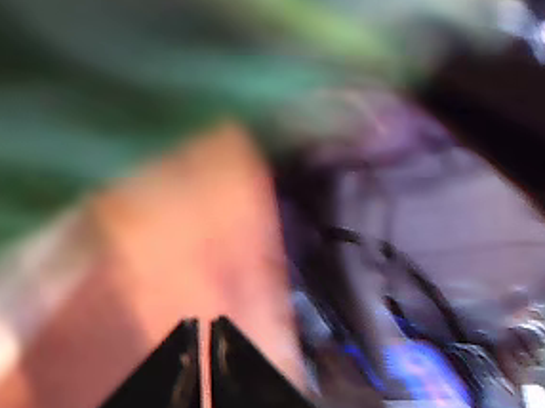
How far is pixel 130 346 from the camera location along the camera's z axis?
0.31m

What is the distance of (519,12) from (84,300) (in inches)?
6.59

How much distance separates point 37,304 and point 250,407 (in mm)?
166

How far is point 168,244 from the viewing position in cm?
35.3

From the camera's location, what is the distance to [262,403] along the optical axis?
0.10 meters

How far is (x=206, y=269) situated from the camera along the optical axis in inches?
15.45

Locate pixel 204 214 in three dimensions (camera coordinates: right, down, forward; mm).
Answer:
(-31, 5, 398)

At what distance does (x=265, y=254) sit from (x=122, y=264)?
0.575ft

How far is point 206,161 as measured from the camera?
0.41 m

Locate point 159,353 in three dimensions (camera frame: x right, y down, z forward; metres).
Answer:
(-0.015, 0.020, 0.117)

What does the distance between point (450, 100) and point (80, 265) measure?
14.8 cm

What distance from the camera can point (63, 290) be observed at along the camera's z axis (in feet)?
0.88

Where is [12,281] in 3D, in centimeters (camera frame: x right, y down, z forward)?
(-7.5, 2.2, 24.3)

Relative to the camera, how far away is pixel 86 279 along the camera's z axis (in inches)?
11.18

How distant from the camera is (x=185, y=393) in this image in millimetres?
106

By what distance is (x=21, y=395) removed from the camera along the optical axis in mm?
241
